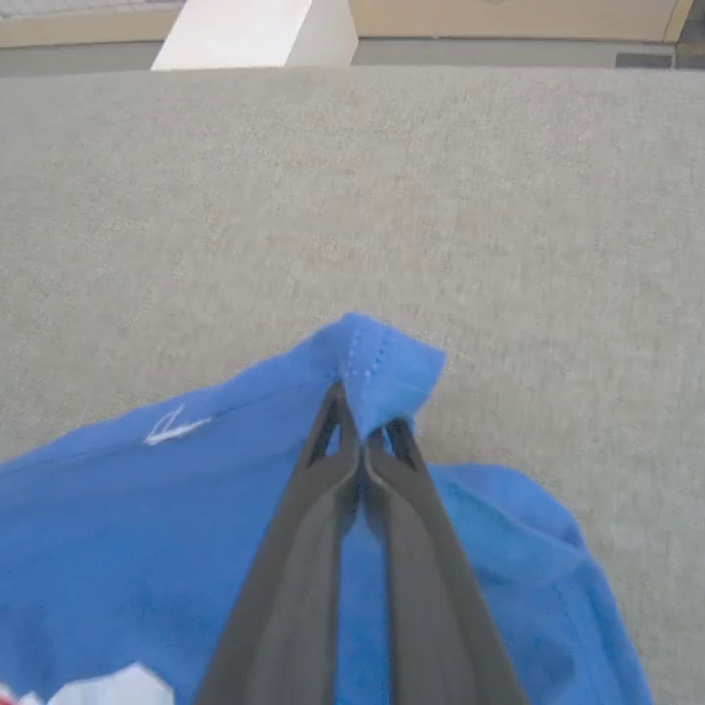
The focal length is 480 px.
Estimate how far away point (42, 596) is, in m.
0.205
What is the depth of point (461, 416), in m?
0.193
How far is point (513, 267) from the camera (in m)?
0.212
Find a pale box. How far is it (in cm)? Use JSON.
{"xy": [252, 30], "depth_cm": 65.9}
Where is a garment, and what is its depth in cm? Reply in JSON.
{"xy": [109, 529], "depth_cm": 20.8}
